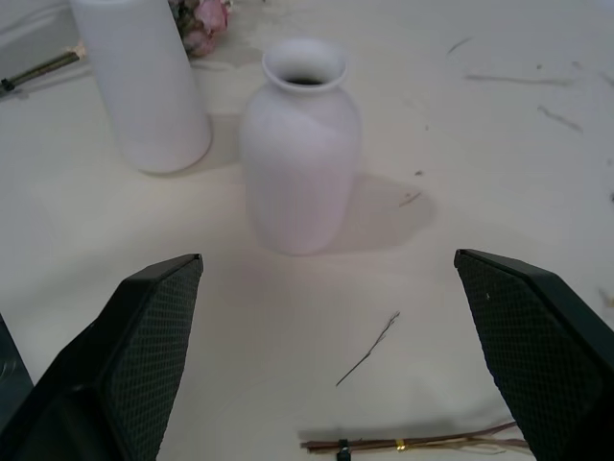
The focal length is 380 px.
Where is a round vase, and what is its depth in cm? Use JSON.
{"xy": [299, 136], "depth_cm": 20.2}
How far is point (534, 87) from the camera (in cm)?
42.6
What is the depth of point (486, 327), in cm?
8.8
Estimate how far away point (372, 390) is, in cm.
23.8
